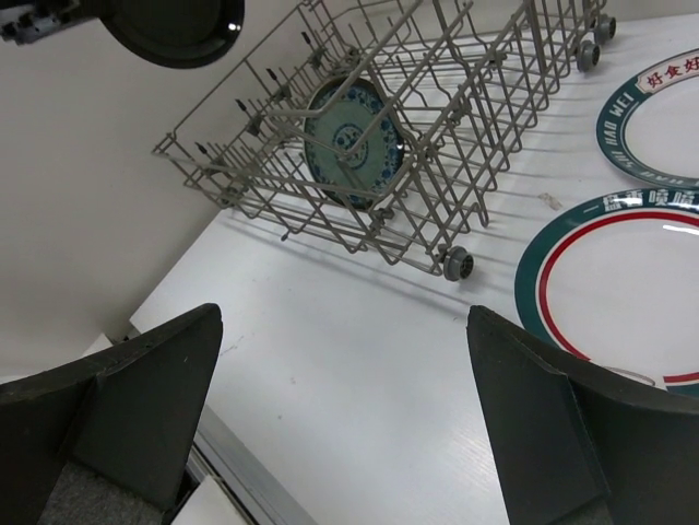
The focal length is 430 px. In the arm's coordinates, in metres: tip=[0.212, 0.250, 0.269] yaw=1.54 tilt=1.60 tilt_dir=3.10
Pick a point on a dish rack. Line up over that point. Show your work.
Dish rack: pixel (462, 90)
Where the gripper would land: (519, 486)
Gap right in the image: about 0.056 m (measured in the arm's xy plane; from this camera angle, the point appears left of the landing spot)
Gap up in the image: about 0.269 m
Image right, in the arm's axes = (cos(yaw), sin(yaw)) = (cos(1.54), sin(1.54)) = (0.031, 1.000)
Image up, in the arm's axes = (-sin(yaw), cos(yaw)) = (-1.000, 0.031)
Move = gap right * image right + gap up * image up = 0.056 * (0.031, 1.000) + 0.269 * (-1.000, 0.031) = (-0.267, 0.064) m
Target = tip + move = (0.212, 0.250) + (-0.267, 0.064) = (-0.055, 0.314) m
Length of the move = sqrt((-0.267)^2 + 0.064^2) = 0.275 m
Lined up before moving (within 0.02 m)? 0.275 >= 0.02, so no
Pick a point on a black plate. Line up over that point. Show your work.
Black plate: pixel (173, 33)
Where the gripper would land: (519, 486)
Gap right in the image: about -0.184 m
Gap up in the image: about 0.372 m
Image right, in the arm's axes = (cos(yaw), sin(yaw)) = (cos(1.54), sin(1.54)) = (0.031, 1.000)
Image up, in the arm's axes = (-sin(yaw), cos(yaw)) = (-1.000, 0.031)
Move = gap right * image right + gap up * image up = -0.184 * (0.031, 1.000) + 0.372 * (-1.000, 0.031) = (-0.378, -0.172) m
Target = tip + move = (0.212, 0.250) + (-0.378, -0.172) = (-0.166, 0.078) m
Length of the move = sqrt((-0.378)^2 + (-0.172)^2) = 0.415 m
Lined up before moving (within 0.02 m)? 0.415 >= 0.02, so no
